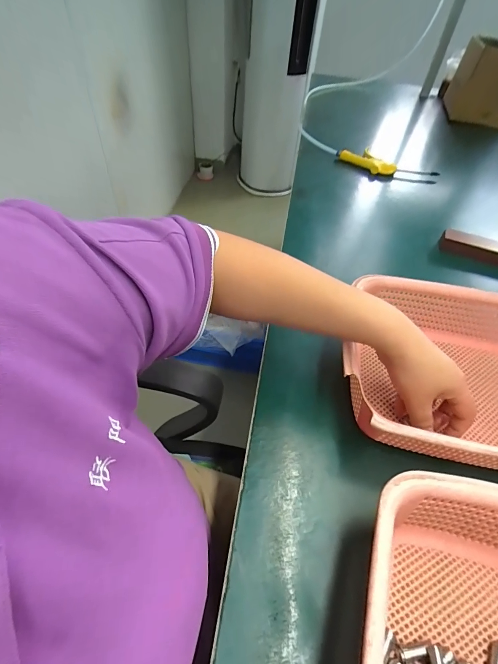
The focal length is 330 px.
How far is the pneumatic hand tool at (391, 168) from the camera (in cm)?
73.0
